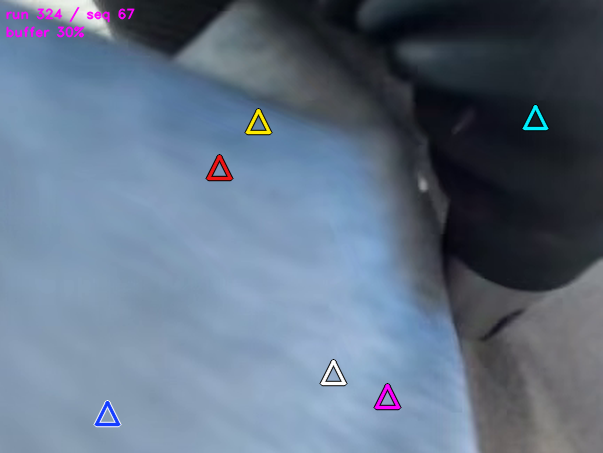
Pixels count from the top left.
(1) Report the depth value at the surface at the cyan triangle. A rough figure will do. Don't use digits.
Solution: Fifty-five millimetres.
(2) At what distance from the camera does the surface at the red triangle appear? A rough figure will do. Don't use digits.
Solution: Sixty-five millimetres.
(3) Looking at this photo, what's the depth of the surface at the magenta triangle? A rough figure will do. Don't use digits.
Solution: Sixty-two millimetres.
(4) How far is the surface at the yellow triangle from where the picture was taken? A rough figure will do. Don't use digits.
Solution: Seventy millimetres.
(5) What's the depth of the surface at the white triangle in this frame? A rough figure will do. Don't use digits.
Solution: Sixty millimetres.
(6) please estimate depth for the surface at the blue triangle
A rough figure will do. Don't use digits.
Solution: Fifty-one millimetres.
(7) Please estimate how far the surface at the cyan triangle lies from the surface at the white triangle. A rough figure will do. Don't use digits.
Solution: Forty-three millimetres.
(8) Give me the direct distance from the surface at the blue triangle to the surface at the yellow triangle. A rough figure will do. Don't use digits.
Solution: Forty-five millimetres.
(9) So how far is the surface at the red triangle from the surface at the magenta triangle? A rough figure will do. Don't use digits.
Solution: Forty-two millimetres.
